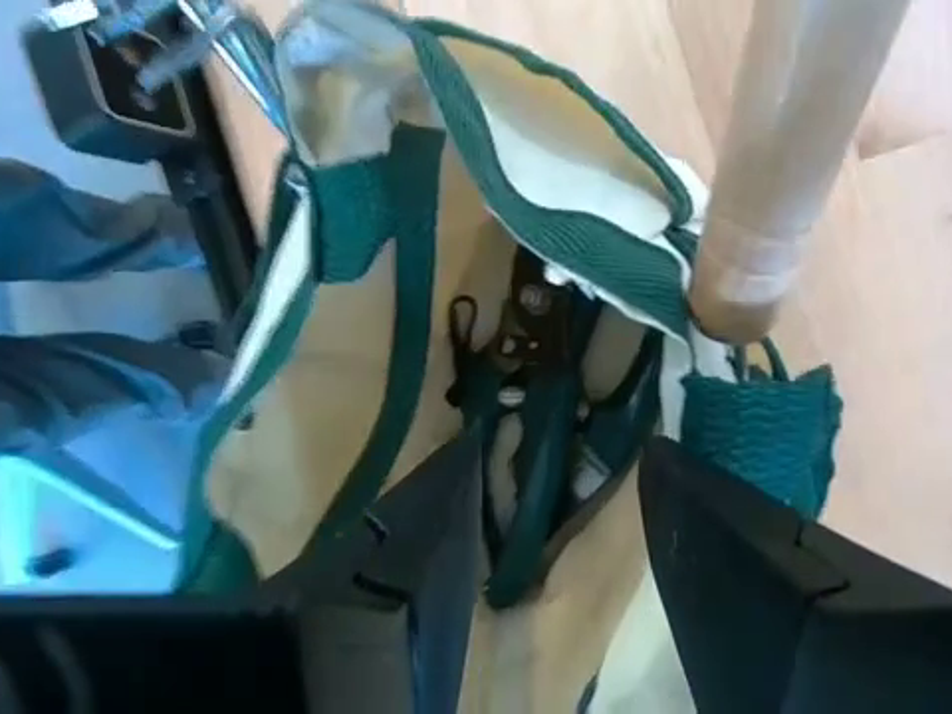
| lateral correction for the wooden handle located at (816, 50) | right |
